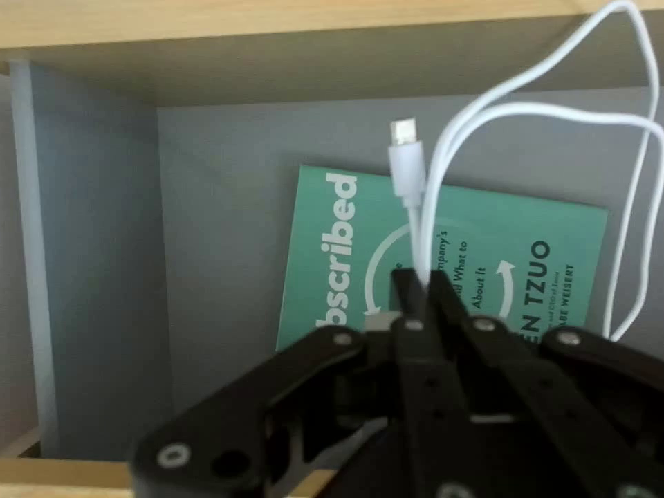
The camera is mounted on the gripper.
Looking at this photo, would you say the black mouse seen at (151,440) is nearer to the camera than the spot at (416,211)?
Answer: I don't see a black mouse.
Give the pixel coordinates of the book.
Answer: (479,232)
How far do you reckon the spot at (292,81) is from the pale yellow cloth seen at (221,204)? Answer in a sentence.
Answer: I don't see a pale yellow cloth.
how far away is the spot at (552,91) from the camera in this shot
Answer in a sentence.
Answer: I'd estimate 15.0 in.
